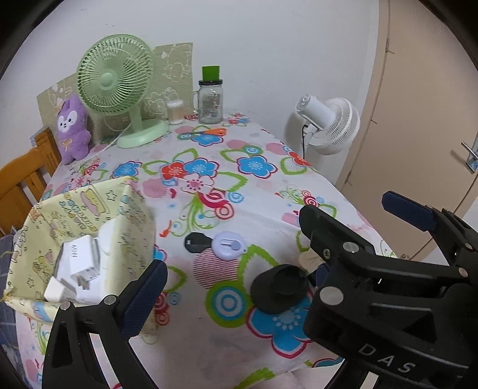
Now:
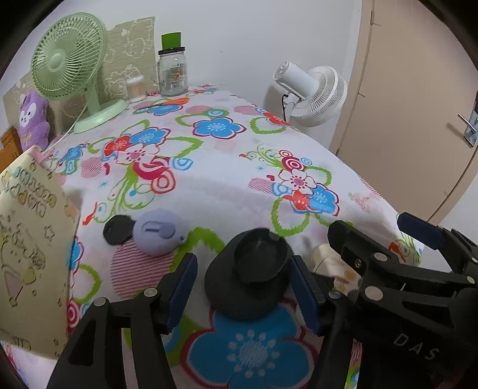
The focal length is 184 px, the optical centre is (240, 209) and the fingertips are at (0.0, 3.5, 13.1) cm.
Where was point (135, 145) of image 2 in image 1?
[191, 174]
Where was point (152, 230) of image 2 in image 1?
[226, 244]
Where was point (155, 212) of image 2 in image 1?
[227, 233]
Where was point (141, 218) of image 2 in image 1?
[217, 237]
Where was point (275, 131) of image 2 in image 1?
[299, 172]
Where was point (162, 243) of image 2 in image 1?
[233, 253]
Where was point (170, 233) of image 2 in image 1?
[238, 247]
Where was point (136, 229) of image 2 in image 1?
[214, 243]
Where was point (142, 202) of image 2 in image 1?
[211, 224]
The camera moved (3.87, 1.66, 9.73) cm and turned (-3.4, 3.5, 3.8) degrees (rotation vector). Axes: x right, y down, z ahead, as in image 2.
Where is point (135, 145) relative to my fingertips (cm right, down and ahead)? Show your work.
In image 1: (191, 174)
Lens distortion: too large to triangulate
Depth by eye ≈ 23.1 cm
Right of the camera ≈ -15.7 cm
Down from the camera ≈ -9.6 cm
From the fingertips = (right, down, depth) - fingertips = (-15.7, -9.6, 23.1) - (0.0, 3.5, 13.1) = (-15.7, -13.1, 10.0) cm
Between the fingers? no
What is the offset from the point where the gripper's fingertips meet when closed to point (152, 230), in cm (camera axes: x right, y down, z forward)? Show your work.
In image 1: (226, 244)
Lens distortion: too large to triangulate
Depth by eye ≈ 12.9 cm
Right of the camera ≈ -6.8 cm
Down from the camera ≈ 1.6 cm
From the fingertips = (right, down, depth) - fingertips = (-6.8, 1.6, 12.9) - (0.0, 3.5, 13.1) = (-6.8, -1.9, -0.2) cm
Between the fingers? no
